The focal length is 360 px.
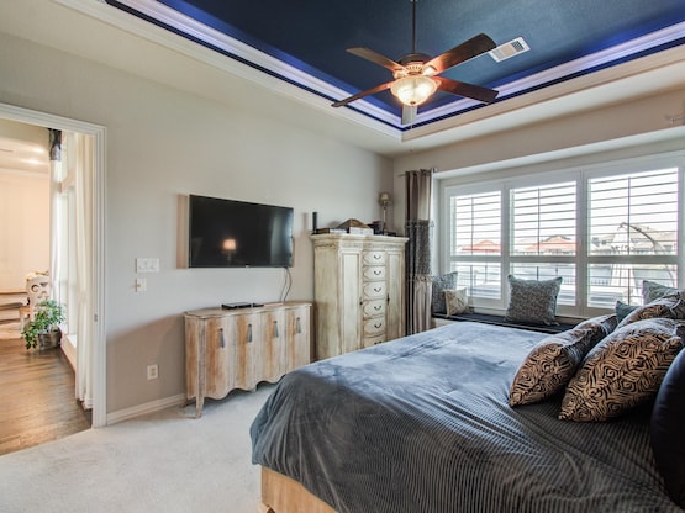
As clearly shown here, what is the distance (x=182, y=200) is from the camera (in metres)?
3.17

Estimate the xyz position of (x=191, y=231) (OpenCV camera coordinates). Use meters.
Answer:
(-1.28, -0.22, 3.15)

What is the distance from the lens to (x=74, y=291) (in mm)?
3927

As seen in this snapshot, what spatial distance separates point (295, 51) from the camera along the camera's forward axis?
301 cm

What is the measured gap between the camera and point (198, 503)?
74.9 inches

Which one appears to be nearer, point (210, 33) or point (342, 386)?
point (342, 386)

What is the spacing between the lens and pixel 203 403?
2.99 metres

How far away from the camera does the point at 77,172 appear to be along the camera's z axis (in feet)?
11.5

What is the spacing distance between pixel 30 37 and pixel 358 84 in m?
2.49

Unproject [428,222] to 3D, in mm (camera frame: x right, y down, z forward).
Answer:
(1098, -430, 4571)

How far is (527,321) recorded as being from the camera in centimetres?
381

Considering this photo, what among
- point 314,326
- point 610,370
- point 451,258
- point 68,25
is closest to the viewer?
point 610,370

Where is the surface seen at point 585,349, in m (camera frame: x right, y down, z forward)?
(0.99, 0.38, 1.45)

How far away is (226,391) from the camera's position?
10.0ft

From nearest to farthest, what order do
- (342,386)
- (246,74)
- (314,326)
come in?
(342,386) → (246,74) → (314,326)

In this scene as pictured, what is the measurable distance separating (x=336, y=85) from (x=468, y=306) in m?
3.01

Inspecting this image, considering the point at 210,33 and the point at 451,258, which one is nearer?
the point at 210,33

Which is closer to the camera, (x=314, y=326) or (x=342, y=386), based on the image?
(x=342, y=386)

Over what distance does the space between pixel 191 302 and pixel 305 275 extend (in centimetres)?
125

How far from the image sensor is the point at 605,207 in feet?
11.9

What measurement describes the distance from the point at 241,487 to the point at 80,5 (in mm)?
2912

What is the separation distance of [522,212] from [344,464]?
3737 millimetres

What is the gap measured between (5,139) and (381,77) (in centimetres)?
486
